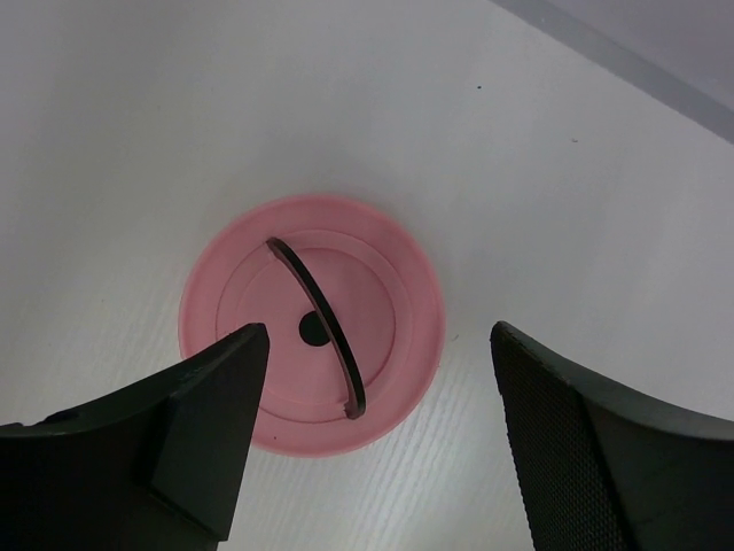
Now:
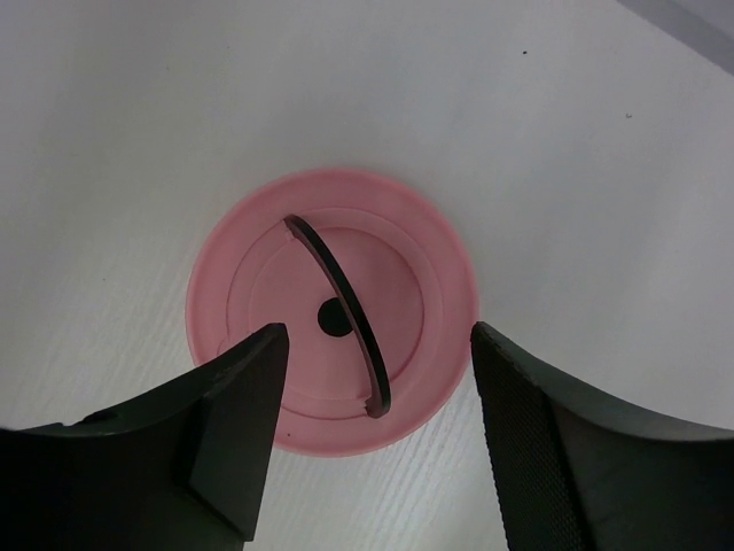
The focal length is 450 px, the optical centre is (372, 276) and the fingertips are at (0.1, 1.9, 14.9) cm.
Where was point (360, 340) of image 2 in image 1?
[337, 349]
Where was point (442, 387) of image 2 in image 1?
[413, 391]
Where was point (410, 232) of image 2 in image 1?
[381, 252]
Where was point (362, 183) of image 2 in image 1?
[338, 207]
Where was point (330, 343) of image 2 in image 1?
[310, 352]
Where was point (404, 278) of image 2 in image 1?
[377, 294]
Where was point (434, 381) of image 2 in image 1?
[406, 386]
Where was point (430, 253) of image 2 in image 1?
[400, 271]
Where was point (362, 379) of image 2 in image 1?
[341, 384]
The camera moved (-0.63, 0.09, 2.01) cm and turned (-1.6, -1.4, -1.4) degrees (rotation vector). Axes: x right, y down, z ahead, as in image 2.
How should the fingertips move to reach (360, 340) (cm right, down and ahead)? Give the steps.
Match in image 1: (337, 349)
Lens distortion: small, but the shift is too small to rely on once the turn is undone
Estimated depth ≈ 15.0 cm
Right of the camera = (x − centre x) × depth / focal length = (360 − 372) × 15.0 / 450 = -0.4 cm
Down from the camera = (y − centre y) × depth / focal length = (340 − 276) × 15.0 / 450 = 2.1 cm
Offset = (right, down, depth) − fingertips = (-0.4, 2.1, 15.0) − (0.1, 1.9, 14.9) = (-0.5, 0.2, 0.1) cm
Would the fingertips close on that exact spot? yes
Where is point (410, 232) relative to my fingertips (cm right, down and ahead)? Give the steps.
Match in image 1: (381, 252)
Lens distortion: small
With the camera's turn undone = (381, 252) rotated by (1.6, 1.4, 1.4) degrees = (393, 240)
Parallax in x = 393 − 410 = -17 px
Pixels from centre = 393 − 372 = 21 px
Depth = (focal length × move right − pixels from centre × move ahead) / parallax = (450 × (-0.63) − 21 × 2.01) / (-17) = (-283.5 − 42.21) / (-17) = -325.71 / (-17) = 19.2 cm
Right of the camera = (x − centre x) × depth / focal length = (410 − 372) × 19.2 / 450 = 1.6 cm
Down from the camera = (y − centre y) × depth / focal length = (232 − 276) × 19.2 / 450 = -1.9 cm
Offset = (right, down, depth) − fingertips = (1.6, -1.9, 19.2) − (0.1, 1.9, 14.9) = (1.5, -3.8, 4.3) cm
Would the fingertips close on that exact spot? no
